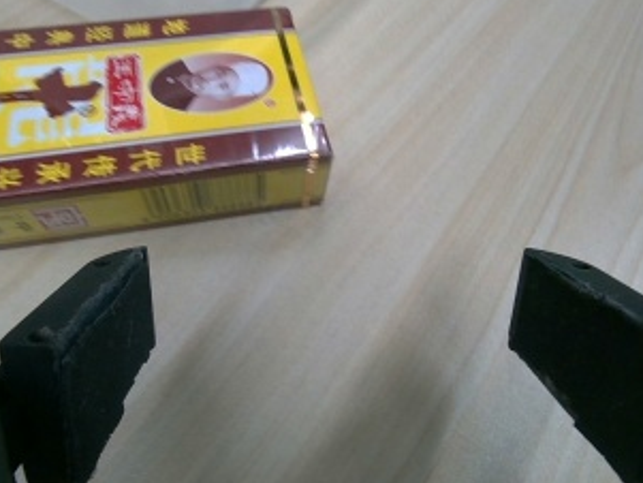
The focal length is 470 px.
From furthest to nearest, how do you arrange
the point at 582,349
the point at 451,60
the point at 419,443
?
the point at 451,60 → the point at 419,443 → the point at 582,349

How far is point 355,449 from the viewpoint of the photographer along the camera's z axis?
0.111 meters

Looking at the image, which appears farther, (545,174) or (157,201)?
(545,174)

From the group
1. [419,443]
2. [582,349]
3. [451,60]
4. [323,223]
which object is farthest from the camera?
[451,60]

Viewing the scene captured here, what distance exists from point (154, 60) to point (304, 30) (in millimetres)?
70

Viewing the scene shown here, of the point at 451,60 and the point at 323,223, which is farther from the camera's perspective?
the point at 451,60

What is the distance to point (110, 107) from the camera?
0.118 metres

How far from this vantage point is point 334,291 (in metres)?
0.129

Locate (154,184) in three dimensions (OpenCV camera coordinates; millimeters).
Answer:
(-41, -14, 112)

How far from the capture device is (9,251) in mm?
124

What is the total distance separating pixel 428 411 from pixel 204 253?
0.073 metres

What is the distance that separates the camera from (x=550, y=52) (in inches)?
7.20

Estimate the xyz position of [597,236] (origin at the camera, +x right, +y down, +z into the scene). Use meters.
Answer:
(0.084, -0.002, 0.146)

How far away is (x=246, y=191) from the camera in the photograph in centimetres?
12.5

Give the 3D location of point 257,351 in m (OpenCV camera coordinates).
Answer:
(-0.017, 0.029, 0.119)

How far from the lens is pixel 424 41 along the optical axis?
179 mm

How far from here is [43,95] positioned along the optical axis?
0.117 meters

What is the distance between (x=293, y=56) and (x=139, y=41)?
4.4 cm

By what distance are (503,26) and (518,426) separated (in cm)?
15.0

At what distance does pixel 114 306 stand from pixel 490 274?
0.104 meters

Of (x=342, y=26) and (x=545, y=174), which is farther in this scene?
(x=342, y=26)

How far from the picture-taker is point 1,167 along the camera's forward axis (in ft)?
0.349
